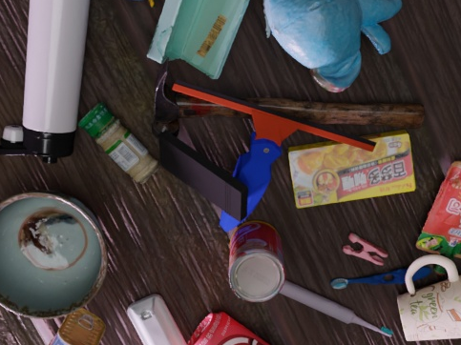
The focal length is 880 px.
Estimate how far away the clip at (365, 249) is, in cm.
112.4
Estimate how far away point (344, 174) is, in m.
1.084
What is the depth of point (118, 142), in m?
1.057
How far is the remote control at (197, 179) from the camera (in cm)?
104.4
